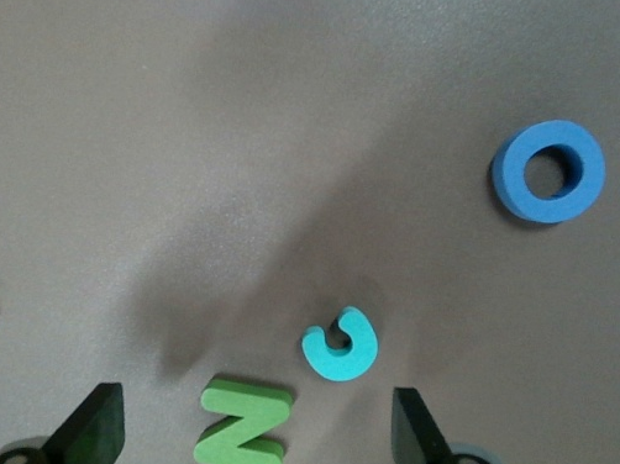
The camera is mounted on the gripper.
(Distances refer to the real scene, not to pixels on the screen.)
**How long would a straight line from the point at (329, 457) to the point at (552, 89) be?**
approximately 14.9 cm

**Is the point at (257, 406) located more distant from the camera compared to the point at (56, 453)?**
yes

**Please report the distance between the lens and the point at (552, 89).**
approximately 16.0 cm

**Find the distance between the point at (539, 330) and the camera.**
approximately 17.0 cm

**What is the distance between the camera and the point at (550, 68)?**
approximately 16.0 cm

**How far from the camera would you say the point at (329, 457) is?**
approximately 17.5 cm

**Give the 3D distance separating the point at (539, 330) and the point at (550, 68).**
approximately 8.8 cm

